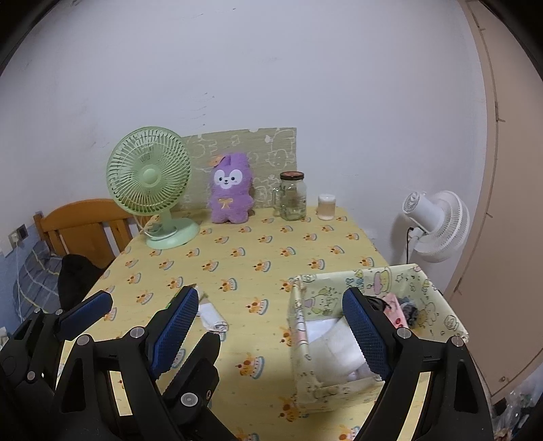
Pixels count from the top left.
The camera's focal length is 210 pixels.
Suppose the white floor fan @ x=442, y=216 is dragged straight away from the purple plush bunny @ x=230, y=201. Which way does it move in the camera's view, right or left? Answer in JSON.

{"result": "right"}

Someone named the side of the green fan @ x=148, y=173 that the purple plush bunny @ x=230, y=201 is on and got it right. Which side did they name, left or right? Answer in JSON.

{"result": "right"}

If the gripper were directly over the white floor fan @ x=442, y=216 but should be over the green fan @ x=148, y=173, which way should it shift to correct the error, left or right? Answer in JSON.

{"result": "left"}

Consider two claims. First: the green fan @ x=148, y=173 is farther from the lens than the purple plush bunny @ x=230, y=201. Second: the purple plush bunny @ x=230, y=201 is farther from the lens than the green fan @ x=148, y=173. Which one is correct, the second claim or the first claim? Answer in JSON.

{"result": "the second claim"}

